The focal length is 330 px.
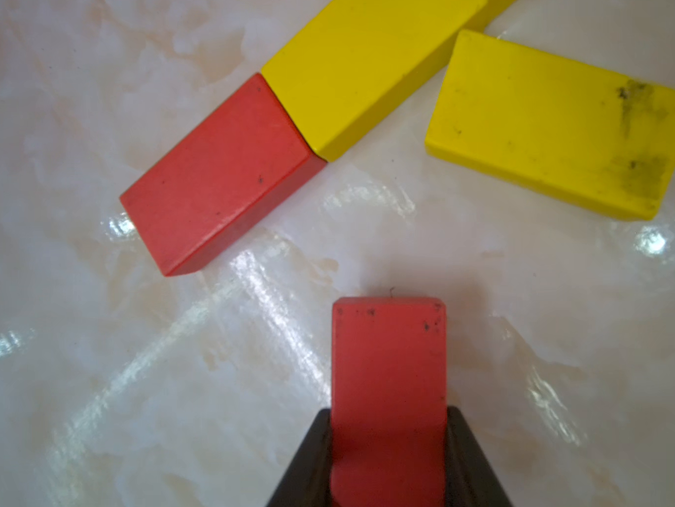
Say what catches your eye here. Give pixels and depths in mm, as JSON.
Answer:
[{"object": "red brick", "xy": [388, 349], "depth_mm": 84}]

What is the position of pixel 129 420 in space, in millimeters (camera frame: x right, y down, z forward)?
(-79, 60, 143)

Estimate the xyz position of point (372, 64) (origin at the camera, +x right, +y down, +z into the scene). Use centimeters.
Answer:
(1.1, -5.1, 9.4)

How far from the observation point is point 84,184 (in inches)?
5.42

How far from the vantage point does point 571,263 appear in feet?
0.308

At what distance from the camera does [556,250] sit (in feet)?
0.311

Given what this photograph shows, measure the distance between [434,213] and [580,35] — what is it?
67mm

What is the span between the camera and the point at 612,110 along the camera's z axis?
0.248ft

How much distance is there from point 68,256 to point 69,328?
26 mm

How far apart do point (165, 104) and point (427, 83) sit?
93 mm

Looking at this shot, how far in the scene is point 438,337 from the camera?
0.081 meters

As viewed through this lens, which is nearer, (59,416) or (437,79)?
(437,79)

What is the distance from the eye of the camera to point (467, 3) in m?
0.086

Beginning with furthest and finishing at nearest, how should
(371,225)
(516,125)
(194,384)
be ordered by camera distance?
(194,384), (371,225), (516,125)

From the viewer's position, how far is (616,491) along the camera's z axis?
93 millimetres

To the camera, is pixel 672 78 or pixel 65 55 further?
pixel 65 55

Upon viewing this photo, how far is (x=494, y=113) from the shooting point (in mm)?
84

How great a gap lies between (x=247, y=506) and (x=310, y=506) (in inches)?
3.12
